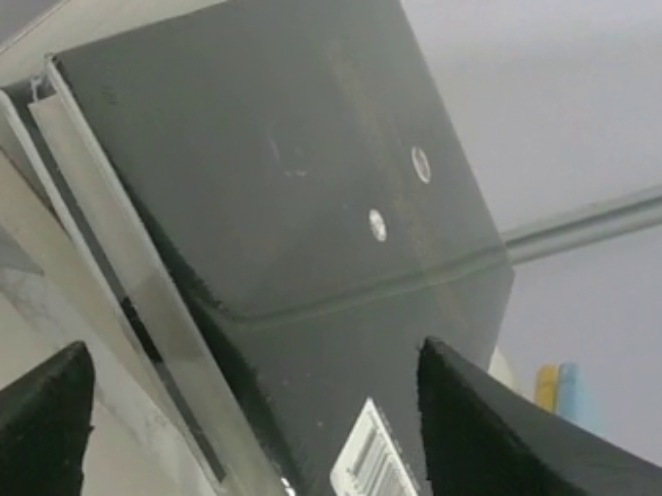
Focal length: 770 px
Question: Tell me the distance from the camera to point (508, 133).
Answer: Roughly 56.8 centimeters

Question: Which is nearest the camera out of point (313, 399) and point (22, 120)?
Answer: Point (22, 120)

Question: What distance separates point (84, 248) from point (213, 116)?
Answer: Roughly 4.7 centimeters

Question: point (213, 116) vs point (432, 264), which is further away
Answer: Point (432, 264)

Question: Give me the depth of point (457, 204).
Answer: Roughly 31.4 centimeters

Question: Need depth of point (84, 248) from the camera.
Answer: Roughly 16.4 centimeters

